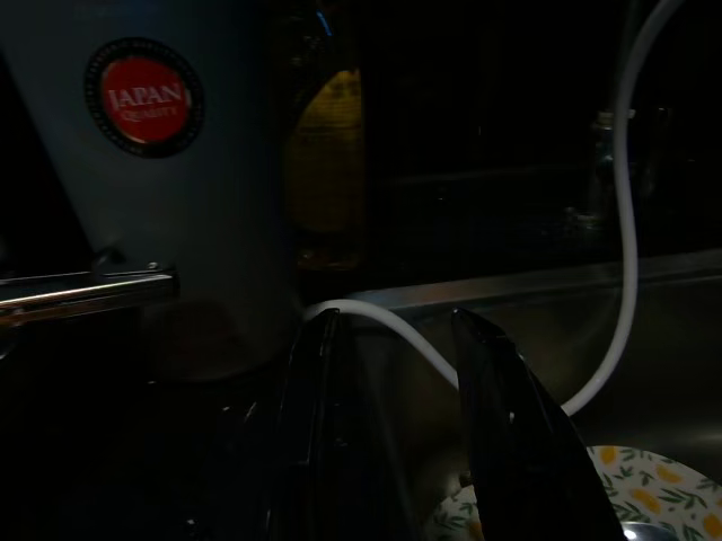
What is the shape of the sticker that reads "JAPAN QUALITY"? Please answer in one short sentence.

The sticker is round.

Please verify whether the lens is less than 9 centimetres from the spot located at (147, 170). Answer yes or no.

No.

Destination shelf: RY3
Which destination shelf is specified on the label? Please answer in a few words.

Shelf RY3

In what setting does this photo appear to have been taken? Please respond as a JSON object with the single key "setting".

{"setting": "a dimly lit kitchen sink area"}

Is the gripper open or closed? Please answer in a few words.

The gripper is open.

